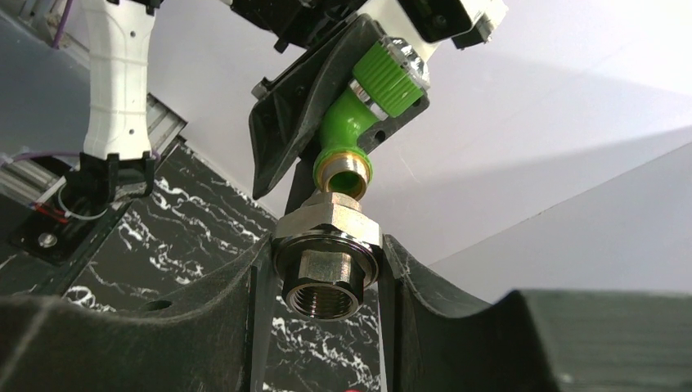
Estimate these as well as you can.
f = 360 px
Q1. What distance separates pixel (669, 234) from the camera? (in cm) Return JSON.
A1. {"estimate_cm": 68.3}

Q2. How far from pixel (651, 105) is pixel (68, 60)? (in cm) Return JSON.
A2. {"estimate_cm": 113.5}

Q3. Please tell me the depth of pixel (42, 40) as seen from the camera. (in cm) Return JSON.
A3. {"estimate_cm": 63.0}

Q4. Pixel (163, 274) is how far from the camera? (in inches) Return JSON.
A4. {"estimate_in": 23.0}

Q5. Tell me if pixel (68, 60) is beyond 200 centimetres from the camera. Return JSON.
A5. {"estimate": false}

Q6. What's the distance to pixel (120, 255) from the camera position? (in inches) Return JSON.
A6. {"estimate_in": 21.5}

